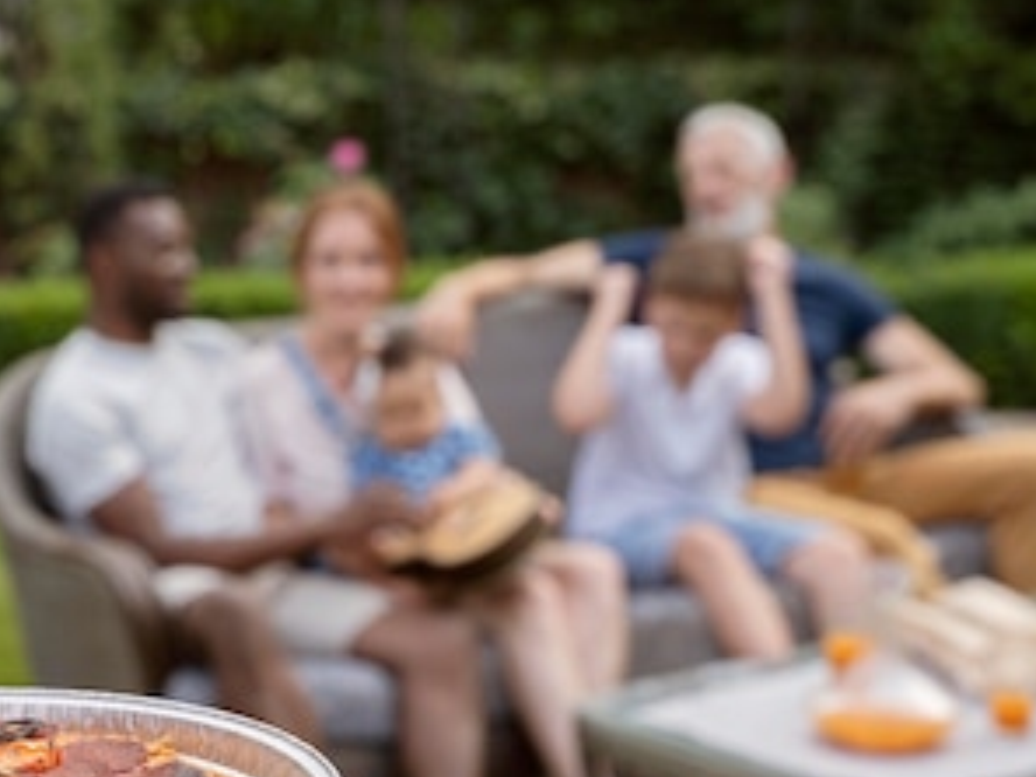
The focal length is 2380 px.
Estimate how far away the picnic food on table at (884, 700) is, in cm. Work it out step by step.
Edges: (814, 704), (956, 704)
Real span ≈ 22.5 cm
Span in pixels = 956 - 814 = 142 px
Depth = focal length * real span / span in pixels = 2380 * 22.5 / 142 = 377.1 cm
